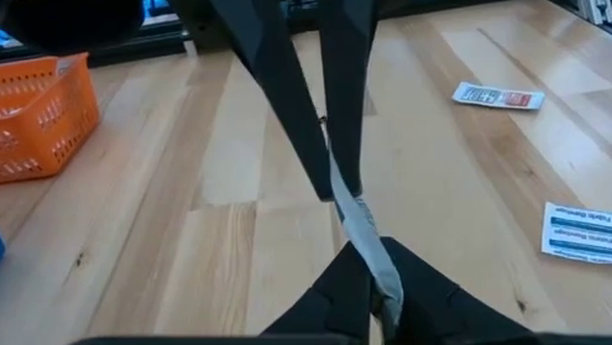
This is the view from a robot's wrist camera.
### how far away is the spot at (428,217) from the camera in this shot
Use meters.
0.220 meters

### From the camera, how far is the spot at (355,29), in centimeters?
11.7 centimeters

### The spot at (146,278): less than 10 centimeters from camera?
No

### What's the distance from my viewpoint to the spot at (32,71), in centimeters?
38.2 centimeters

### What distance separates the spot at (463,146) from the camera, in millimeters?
266 millimeters

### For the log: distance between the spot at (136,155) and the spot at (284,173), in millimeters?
135 millimeters

